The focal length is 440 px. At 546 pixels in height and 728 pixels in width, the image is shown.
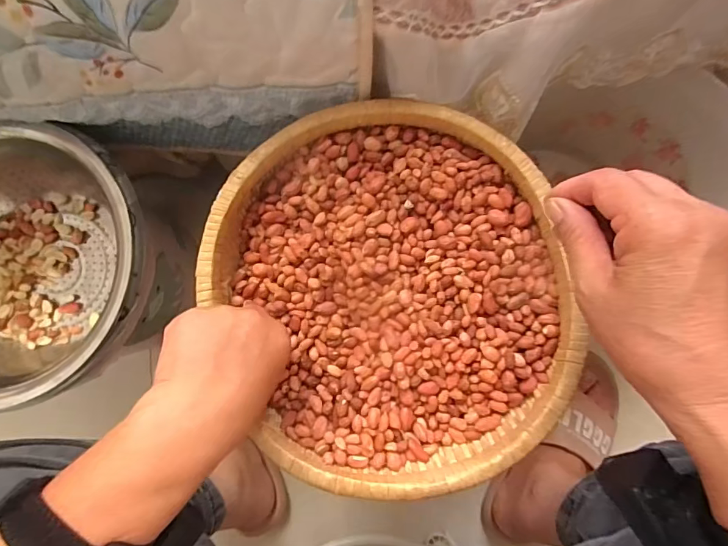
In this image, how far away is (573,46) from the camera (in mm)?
330

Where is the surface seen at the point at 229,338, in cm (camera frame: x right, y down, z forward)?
(-8.6, 4.1, 27.9)

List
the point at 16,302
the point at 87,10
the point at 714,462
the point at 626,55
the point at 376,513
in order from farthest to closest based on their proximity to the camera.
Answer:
the point at 376,513, the point at 16,302, the point at 626,55, the point at 87,10, the point at 714,462

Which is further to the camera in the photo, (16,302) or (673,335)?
(16,302)

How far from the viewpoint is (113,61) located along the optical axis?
0.310 meters

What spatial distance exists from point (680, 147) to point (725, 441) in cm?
43.4

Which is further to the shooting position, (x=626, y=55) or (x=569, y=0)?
(x=626, y=55)

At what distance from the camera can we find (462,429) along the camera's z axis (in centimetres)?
35.5

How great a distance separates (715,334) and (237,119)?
385 millimetres

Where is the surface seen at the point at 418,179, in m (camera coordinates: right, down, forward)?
(0.044, -0.077, 0.362)

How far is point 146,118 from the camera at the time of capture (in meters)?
0.399

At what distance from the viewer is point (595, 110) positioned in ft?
1.827

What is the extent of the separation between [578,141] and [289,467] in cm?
55.2

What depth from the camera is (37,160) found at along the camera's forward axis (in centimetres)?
44.9

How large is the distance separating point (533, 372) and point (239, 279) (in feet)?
0.824

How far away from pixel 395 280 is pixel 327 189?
9.5cm

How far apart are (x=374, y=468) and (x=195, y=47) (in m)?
0.336

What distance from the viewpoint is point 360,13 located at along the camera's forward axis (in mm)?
296

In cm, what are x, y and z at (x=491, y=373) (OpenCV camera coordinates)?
(9.8, 7.8, 34.5)

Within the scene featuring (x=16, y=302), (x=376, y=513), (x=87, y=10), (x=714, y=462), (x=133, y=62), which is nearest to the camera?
(x=714, y=462)

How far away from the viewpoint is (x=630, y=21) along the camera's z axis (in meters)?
0.328

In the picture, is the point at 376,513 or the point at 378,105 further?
the point at 376,513

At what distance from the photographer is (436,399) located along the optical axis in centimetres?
35.4
